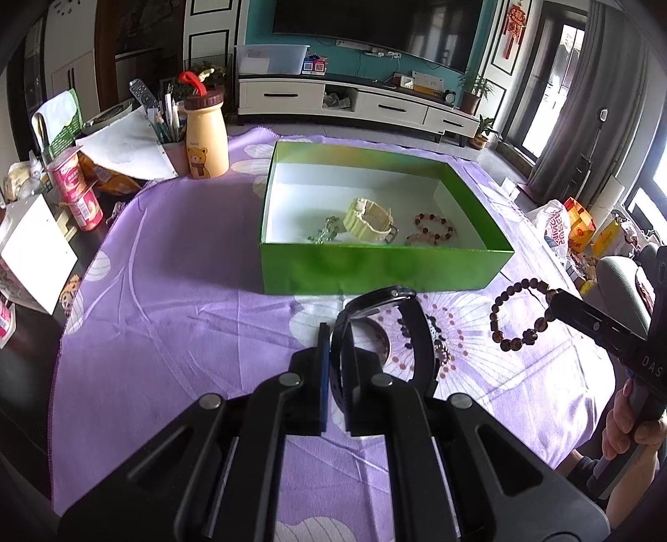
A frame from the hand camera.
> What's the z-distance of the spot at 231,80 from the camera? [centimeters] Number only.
138.3
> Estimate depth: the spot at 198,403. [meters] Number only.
0.063
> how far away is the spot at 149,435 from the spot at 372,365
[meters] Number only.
0.206
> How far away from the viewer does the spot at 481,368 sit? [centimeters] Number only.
22.6
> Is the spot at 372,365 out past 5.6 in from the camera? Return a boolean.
false
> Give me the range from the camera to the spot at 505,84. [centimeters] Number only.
171.2
